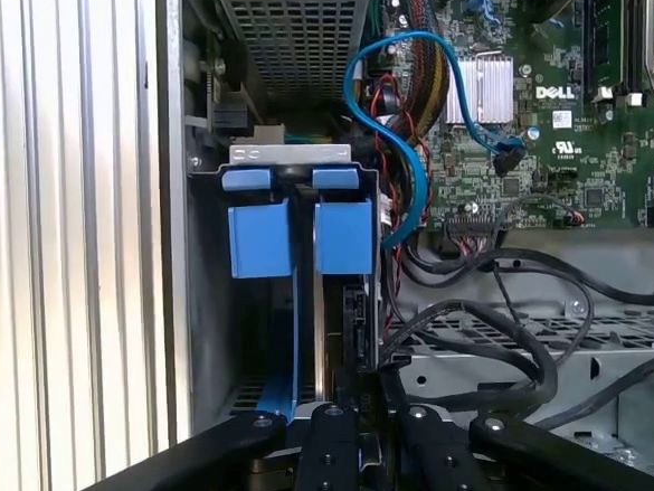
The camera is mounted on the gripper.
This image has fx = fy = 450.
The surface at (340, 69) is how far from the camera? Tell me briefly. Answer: 22.1 centimetres from the camera.
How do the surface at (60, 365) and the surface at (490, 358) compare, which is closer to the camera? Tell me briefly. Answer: Looks like the surface at (490, 358).
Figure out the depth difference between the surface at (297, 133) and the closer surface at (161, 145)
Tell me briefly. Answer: Close to 14.1 centimetres.
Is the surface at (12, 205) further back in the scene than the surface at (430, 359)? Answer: yes
